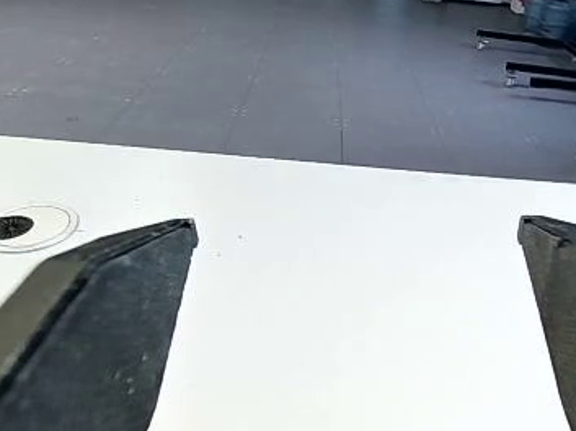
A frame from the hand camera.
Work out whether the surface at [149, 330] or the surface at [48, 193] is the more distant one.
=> The surface at [48, 193]
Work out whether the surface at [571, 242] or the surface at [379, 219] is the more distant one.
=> The surface at [379, 219]
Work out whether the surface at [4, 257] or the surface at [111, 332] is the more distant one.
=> The surface at [4, 257]
